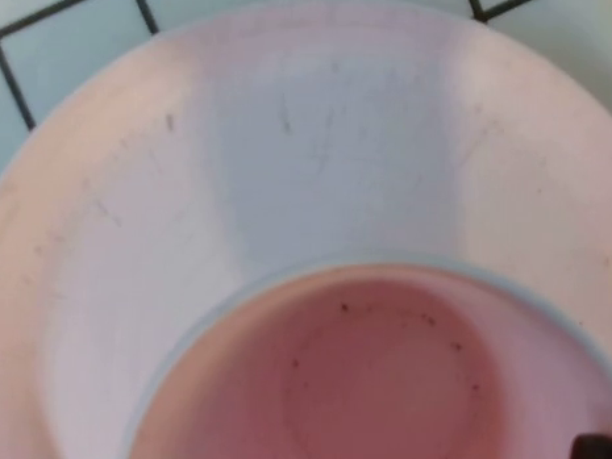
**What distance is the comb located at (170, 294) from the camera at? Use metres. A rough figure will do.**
Comb not visible

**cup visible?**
Yes

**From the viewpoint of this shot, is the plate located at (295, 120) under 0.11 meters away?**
No

